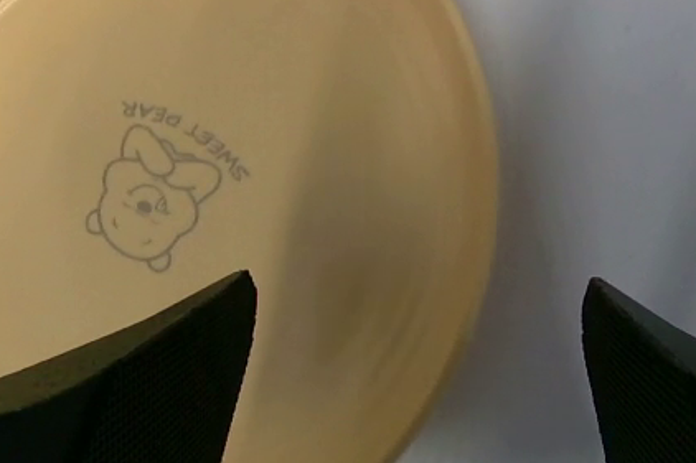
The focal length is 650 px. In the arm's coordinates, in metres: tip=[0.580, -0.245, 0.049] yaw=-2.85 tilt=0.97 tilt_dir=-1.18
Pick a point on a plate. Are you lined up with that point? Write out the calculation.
Plate: at (200, 70)
Going straight down, the gripper lands at: (428, 287)
Gap right in the picture ≈ -0.066 m
Gap up in the picture ≈ 0.061 m
Picture right, in the arm's axes = (cos(yaw), sin(yaw)) = (cos(-2.85), sin(-2.85)) = (-0.958, -0.287)
Picture up, in the arm's axes = (-sin(yaw), cos(yaw)) = (0.287, -0.958)
Move = gap right × picture right + gap up × picture up = -0.066 × (-0.958, -0.287) + 0.061 × (0.287, -0.958) = (0.081, -0.039) m
New position = tip + move = (0.580, -0.245) + (0.081, -0.039) = (0.661, -0.284) m
Distance to move = √(0.081² + (-0.039)²) = 0.090 m
Lined up (within 0.02 m)? 0.090 ≥ 0.02, so no
